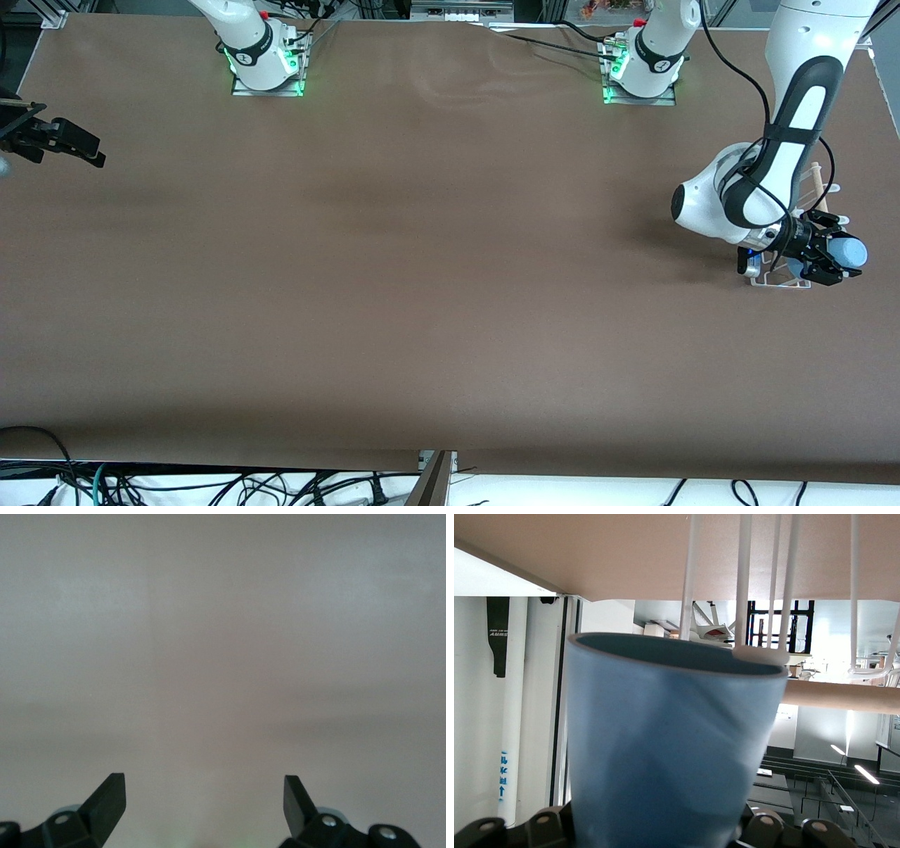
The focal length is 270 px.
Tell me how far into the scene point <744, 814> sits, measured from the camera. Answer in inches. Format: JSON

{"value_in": 4.3}

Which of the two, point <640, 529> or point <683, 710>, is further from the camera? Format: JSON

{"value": "point <640, 529>"}

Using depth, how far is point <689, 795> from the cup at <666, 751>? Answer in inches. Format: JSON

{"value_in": 0.7}

